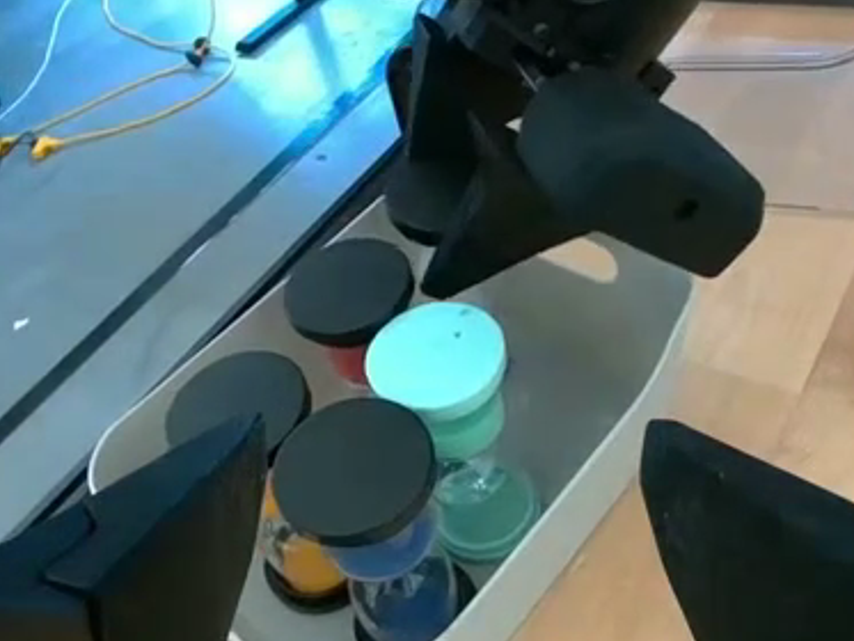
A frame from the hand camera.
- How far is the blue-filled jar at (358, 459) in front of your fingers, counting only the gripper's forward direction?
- 3.4 inches
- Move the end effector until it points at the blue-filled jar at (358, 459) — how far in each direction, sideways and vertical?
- left: 0.7 inches, then down: 2.1 inches
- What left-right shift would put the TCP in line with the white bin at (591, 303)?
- right: 3.1 inches
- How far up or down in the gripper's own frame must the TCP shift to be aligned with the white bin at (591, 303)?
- down: 1.8 inches
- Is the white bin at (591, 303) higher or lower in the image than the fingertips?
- higher
